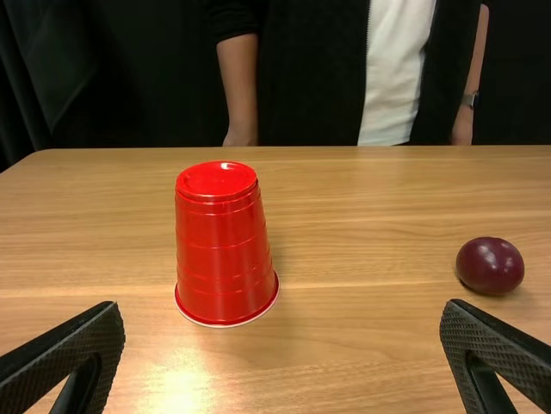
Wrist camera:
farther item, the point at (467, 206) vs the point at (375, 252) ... The point at (467, 206)
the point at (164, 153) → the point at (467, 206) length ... 0.48 m
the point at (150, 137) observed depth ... 0.69 m
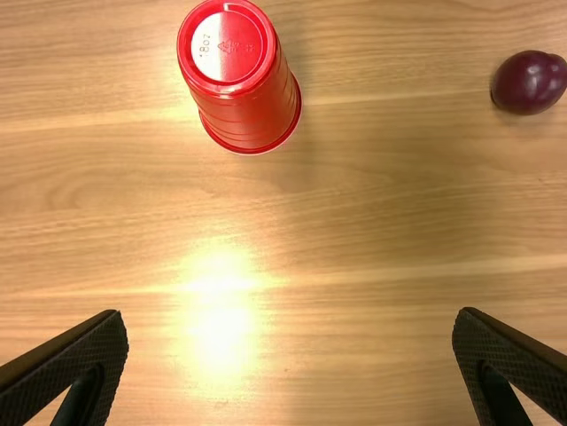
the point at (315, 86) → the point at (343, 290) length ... 0.19 m
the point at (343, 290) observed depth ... 0.32 m
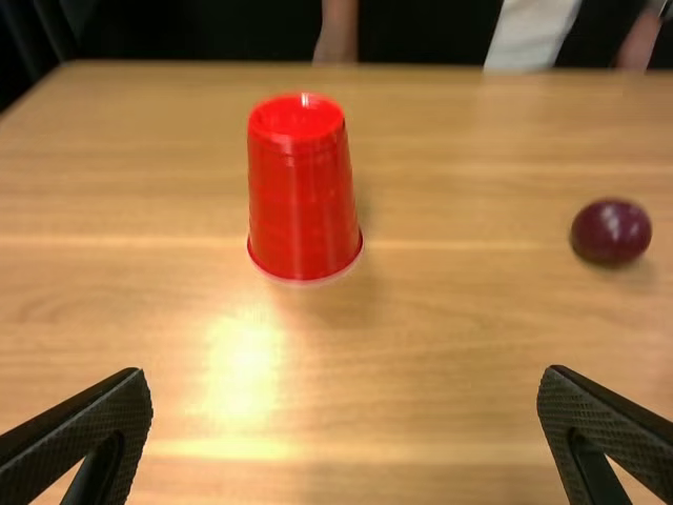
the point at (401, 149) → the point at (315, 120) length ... 0.20 m
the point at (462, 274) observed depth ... 0.32 m
